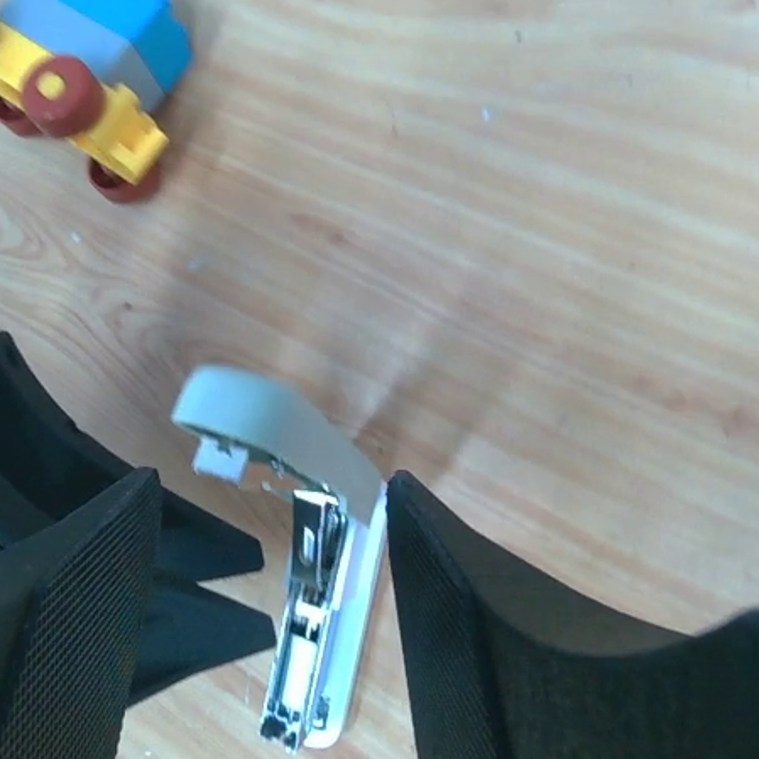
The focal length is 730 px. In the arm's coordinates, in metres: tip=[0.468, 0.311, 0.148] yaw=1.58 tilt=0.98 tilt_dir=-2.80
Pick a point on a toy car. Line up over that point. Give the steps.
Toy car: pixel (76, 51)
Spot straight below the gripper: (432, 456)
Gap right in the picture ≈ -0.121 m
Gap up in the picture ≈ 0.150 m
Picture right, in the arm's axes = (cos(yaw), sin(yaw)) = (cos(1.58), sin(1.58)) = (-0.009, 1.000)
Picture up, in the arm's axes = (-sin(yaw), cos(yaw)) = (-1.000, -0.009)
Move = gap right · picture right + gap up · picture up = -0.121 · (-0.009, 1.000) + 0.150 · (-1.000, -0.009) = (-0.149, -0.122) m
Target = tip + move = (0.468, 0.311) + (-0.149, -0.122) = (0.319, 0.189) m
Length of the move = √((-0.149)² + (-0.122)²) = 0.193 m
Already lined up (within 0.02 m)? 0.193 ≥ 0.02, so no
